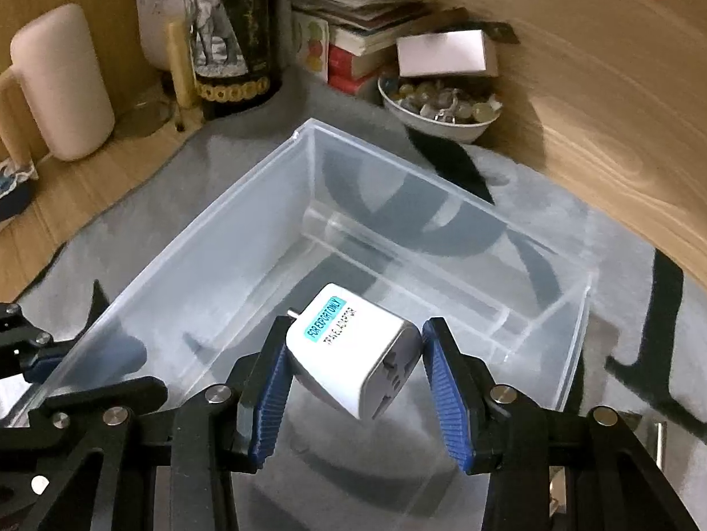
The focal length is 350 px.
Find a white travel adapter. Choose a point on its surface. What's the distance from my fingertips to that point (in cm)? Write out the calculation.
Where the fingertips would meet: at (360, 340), depth ≈ 12.9 cm
White travel adapter: at (355, 354), depth ≈ 9.1 cm
Forward = object depth − fingertip depth = 9.1 − 12.9 = -3.8 cm
Right of the fingertips ≈ -0.2 cm
Down from the fingertips ≈ -0.7 cm
Total distance = √(forward² + right² + down²) = √((-3.8)² + (-0.2)² + (-0.7)²) = 3.9 cm
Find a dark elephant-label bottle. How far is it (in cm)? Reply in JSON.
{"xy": [229, 6], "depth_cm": 18.5}
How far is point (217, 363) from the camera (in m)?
0.170
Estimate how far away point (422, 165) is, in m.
0.257
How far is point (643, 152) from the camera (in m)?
0.235
